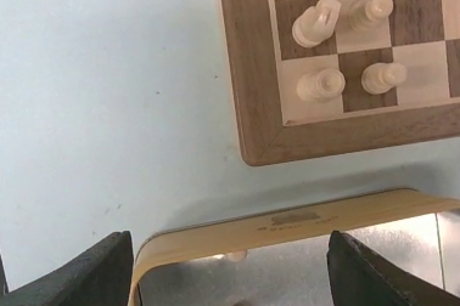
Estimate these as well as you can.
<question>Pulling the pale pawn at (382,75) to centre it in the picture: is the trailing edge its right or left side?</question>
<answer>Right.</answer>
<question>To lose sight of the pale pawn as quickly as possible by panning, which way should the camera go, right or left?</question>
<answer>Left.</answer>
